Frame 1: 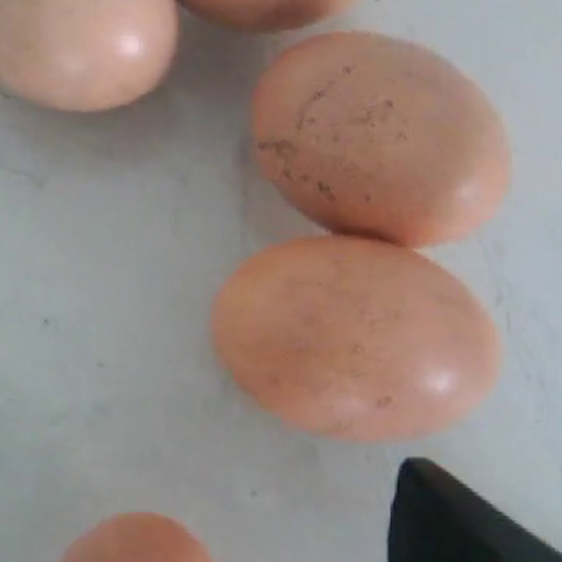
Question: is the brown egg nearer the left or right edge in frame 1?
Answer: Right

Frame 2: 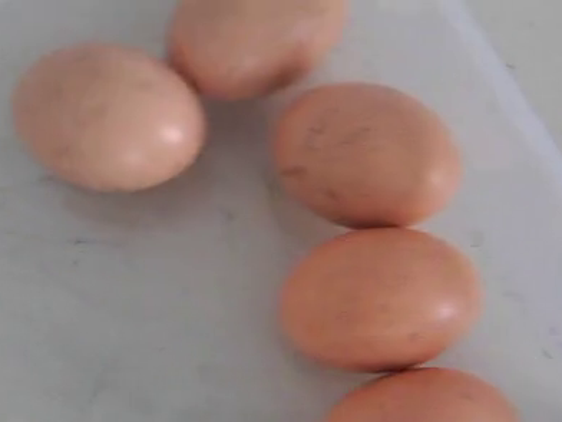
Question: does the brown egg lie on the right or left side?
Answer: Left

